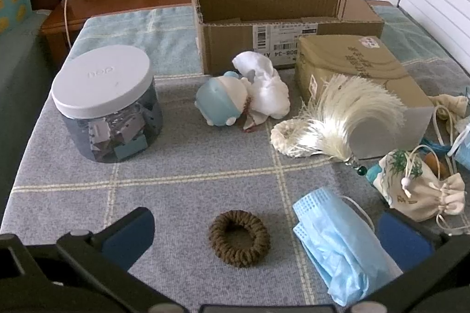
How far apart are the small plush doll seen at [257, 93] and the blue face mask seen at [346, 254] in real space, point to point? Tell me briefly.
Roughly 18.1 centimetres in a straight line.
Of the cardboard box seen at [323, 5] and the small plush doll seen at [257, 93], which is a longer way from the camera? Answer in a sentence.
That's the cardboard box.
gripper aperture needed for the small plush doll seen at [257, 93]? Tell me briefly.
6.1 centimetres
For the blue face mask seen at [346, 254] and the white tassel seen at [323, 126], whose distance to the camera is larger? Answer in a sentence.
The white tassel is the more distant one.
